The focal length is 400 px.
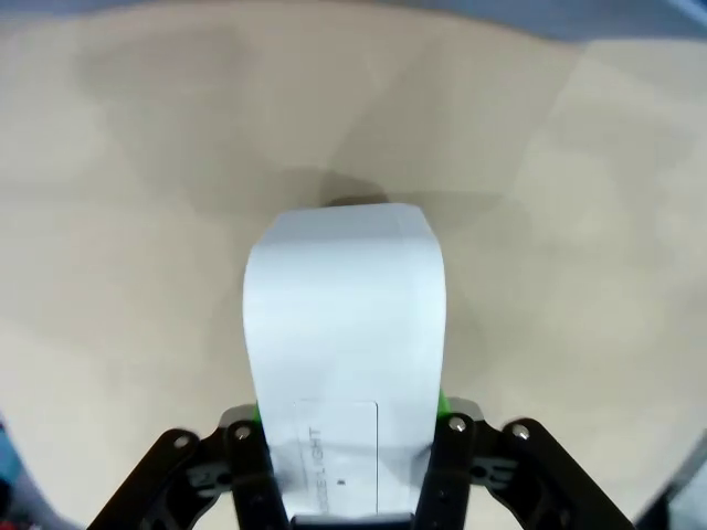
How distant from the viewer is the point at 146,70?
0.431 feet

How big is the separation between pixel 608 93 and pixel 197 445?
0.201m

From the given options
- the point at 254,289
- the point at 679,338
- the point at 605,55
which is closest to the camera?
the point at 254,289

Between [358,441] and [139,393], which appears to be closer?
[358,441]

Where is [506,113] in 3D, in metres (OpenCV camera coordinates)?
(0.060, -0.062, 0.141)

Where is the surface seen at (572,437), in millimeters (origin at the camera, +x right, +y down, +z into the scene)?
(144, 110, 220)

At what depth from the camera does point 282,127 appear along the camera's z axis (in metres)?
0.144

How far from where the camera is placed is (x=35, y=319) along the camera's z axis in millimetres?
177

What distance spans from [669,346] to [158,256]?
0.293 metres

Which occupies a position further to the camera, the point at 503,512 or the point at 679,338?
the point at 503,512

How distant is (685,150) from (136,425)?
0.343 meters

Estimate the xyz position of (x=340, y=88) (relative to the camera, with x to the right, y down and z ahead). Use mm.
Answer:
(-5, -67, 138)

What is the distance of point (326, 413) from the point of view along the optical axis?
9.7cm

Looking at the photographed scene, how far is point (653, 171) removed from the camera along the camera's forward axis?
150 millimetres

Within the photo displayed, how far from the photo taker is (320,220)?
0.110 metres

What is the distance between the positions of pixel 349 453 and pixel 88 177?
155mm

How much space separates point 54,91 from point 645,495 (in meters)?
0.534

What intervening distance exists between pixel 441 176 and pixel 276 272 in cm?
8.9

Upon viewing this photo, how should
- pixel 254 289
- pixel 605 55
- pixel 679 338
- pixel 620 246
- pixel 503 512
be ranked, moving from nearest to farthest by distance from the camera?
pixel 254 289 → pixel 605 55 → pixel 620 246 → pixel 679 338 → pixel 503 512

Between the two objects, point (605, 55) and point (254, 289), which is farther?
point (605, 55)

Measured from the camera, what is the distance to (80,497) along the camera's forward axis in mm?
252

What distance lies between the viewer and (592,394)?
20.5 centimetres

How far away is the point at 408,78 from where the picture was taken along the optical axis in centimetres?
13.7
